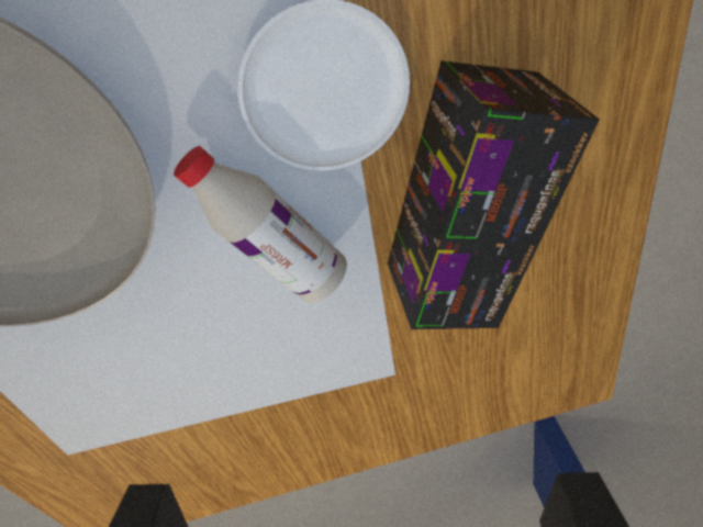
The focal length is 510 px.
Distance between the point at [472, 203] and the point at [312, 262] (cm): 14.4
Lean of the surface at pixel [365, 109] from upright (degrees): 90
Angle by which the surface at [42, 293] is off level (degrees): 30
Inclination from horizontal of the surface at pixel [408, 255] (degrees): 90
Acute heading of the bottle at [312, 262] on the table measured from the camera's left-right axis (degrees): 53
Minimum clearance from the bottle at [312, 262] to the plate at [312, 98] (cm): 2.0
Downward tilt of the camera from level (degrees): 49
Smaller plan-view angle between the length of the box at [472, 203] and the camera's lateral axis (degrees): 81
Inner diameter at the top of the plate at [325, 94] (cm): 12.3
